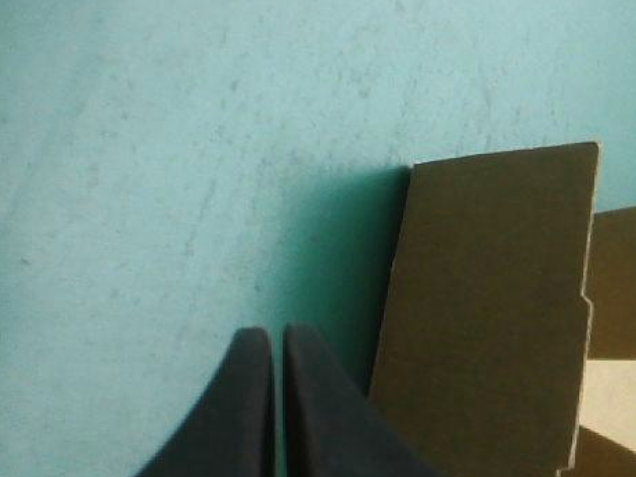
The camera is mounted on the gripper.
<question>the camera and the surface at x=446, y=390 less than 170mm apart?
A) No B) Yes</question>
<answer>A</answer>
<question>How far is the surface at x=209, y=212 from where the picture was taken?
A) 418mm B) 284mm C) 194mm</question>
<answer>B</answer>
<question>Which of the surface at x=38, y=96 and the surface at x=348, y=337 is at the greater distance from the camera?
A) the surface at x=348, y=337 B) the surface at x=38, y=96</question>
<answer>A</answer>
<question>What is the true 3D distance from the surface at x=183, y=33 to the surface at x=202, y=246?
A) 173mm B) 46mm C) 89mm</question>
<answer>C</answer>
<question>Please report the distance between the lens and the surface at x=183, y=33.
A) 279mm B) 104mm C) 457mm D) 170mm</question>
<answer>A</answer>
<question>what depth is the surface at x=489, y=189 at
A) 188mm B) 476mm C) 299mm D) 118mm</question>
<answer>C</answer>
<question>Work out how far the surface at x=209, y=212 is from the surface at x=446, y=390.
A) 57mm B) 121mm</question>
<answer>B</answer>
